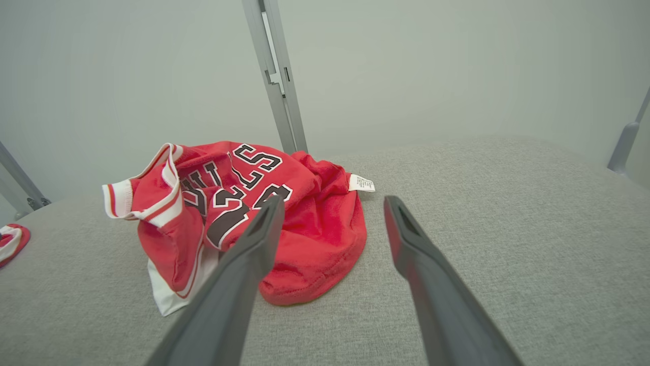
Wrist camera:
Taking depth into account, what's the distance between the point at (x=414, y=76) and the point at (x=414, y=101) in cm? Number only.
6.4
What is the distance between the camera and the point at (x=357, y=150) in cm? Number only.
75.1
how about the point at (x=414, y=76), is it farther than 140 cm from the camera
no
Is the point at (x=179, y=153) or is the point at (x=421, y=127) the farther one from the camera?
point at (x=421, y=127)
